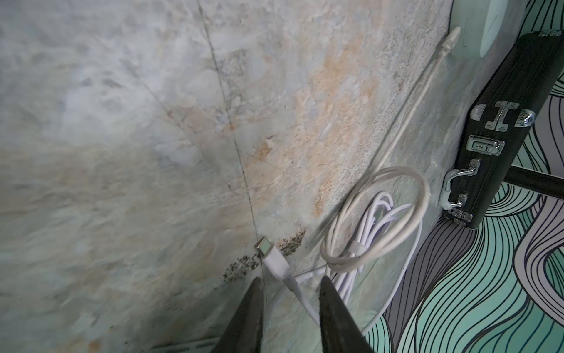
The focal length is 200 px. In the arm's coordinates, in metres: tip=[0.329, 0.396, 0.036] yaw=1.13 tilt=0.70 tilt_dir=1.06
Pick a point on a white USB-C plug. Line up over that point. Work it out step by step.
White USB-C plug: at (271, 260)
Where the gripper would land: (258, 251)
Offset right in the image ≈ 0.006 m
Offset up in the image ≈ -0.007 m
Image right, in the arm's axes = (cos(yaw), sin(yaw)) = (cos(1.13), sin(1.13)) = (0.427, 0.904)
Image up, in the arm's axes = (-sin(yaw), cos(yaw)) = (-0.904, 0.427)
Move = offset right × image right + offset up × image up = 0.006 × (0.427, 0.904) + (-0.007) × (-0.904, 0.427) = (0.009, 0.002) m
Target = tip + move = (0.329, 0.396) + (0.009, 0.002) = (0.338, 0.398) m
Distance to move = √(0.009² + 0.002²) = 0.009 m
Already lined up (within 0.02 m)? 0.009 < 0.02, so yes
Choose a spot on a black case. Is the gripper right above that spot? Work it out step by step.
Black case: at (503, 128)
Where the gripper would land: (258, 251)
Offset right in the image ≈ 0.359 m
Offset up in the image ≈ 0.011 m
Image right, in the arm's axes = (cos(yaw), sin(yaw)) = (cos(1.13), sin(1.13)) = (0.427, 0.904)
Image up, in the arm's axes = (-sin(yaw), cos(yaw)) = (-0.904, 0.427)
Move = offset right × image right + offset up × image up = 0.359 × (0.427, 0.904) + 0.011 × (-0.904, 0.427) = (0.143, 0.329) m
Target = tip + move = (0.329, 0.396) + (0.143, 0.329) = (0.472, 0.725) m
Distance to move = √(0.143² + 0.329²) = 0.359 m
Lined up (within 0.02 m)? 0.359 ≥ 0.02, so no
